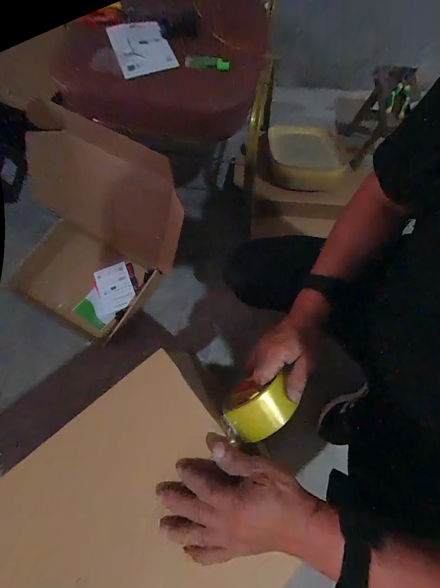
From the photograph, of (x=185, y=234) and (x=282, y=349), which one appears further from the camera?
(x=185, y=234)

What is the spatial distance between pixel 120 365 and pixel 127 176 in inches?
21.08

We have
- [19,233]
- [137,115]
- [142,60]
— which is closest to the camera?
[142,60]

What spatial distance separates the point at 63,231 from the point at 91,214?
3.92 inches

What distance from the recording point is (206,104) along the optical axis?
1.512 ft

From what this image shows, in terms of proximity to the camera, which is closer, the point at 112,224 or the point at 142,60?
the point at 142,60

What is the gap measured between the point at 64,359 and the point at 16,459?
256mm

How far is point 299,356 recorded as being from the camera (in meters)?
0.335

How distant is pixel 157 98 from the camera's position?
0.456 m

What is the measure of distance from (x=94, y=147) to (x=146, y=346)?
0.554 meters

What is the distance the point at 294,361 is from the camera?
33.5cm

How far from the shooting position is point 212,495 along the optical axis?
28.2cm

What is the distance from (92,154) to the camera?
1.951 ft

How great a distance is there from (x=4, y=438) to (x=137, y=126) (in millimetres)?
857

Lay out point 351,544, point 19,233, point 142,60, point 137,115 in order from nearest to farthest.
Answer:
1. point 351,544
2. point 142,60
3. point 137,115
4. point 19,233

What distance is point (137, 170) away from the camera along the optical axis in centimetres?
61.3

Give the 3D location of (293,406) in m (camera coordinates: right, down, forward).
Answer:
(0.096, 0.144, 0.323)

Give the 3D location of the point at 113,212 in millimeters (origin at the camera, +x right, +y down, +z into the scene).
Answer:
(-312, -241, 730)

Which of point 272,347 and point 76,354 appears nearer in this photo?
point 272,347

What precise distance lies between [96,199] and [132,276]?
0.816ft

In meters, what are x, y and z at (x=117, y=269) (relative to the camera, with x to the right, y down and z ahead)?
(-0.328, -0.081, 0.805)

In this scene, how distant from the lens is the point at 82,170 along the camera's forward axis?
0.634m

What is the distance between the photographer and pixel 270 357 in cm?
34.2
